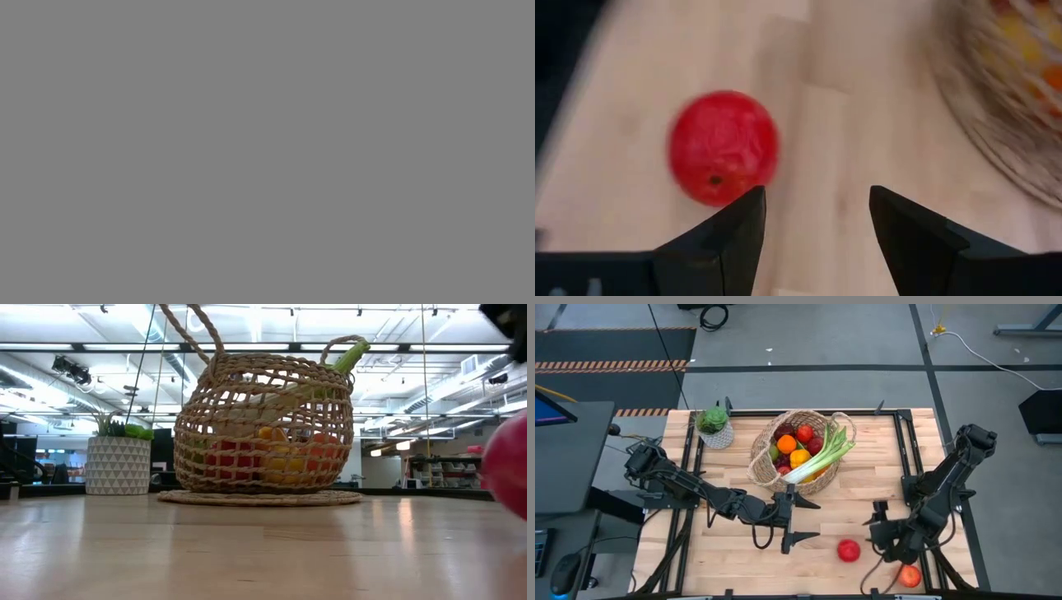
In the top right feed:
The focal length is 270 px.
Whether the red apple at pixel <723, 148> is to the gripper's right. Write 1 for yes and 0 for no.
0

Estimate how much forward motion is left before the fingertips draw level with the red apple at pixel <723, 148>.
53mm from the fingertips.

